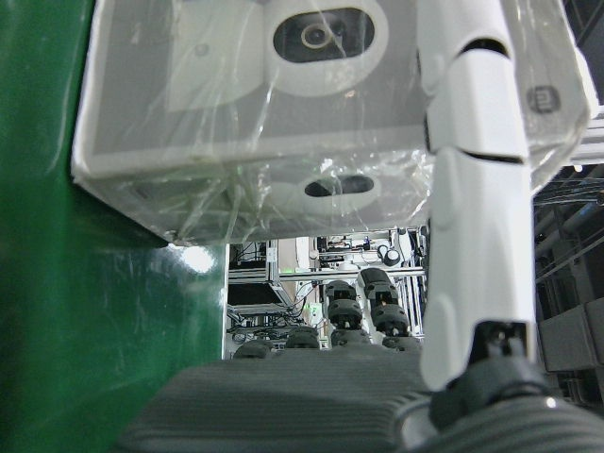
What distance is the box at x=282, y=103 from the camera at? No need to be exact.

11cm

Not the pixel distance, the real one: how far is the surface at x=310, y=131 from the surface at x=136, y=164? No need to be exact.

5cm

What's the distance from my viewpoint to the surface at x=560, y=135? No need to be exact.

10cm

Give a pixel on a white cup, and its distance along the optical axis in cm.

No white cup in this image

